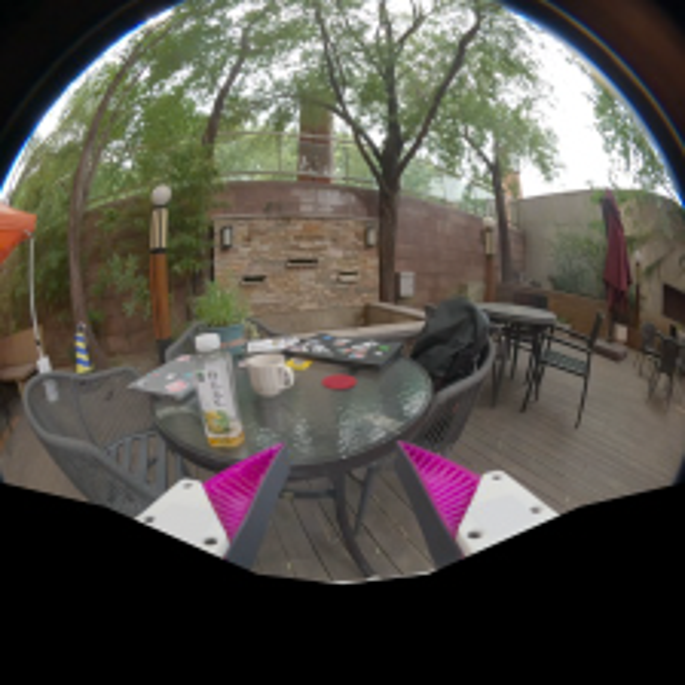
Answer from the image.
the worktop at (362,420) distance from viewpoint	0.52 metres
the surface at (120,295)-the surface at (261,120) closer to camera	the surface at (120,295)
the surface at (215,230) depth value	3.09 metres
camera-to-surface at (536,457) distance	1.29 metres
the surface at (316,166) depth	3.53 metres
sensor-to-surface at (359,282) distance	4.21 metres
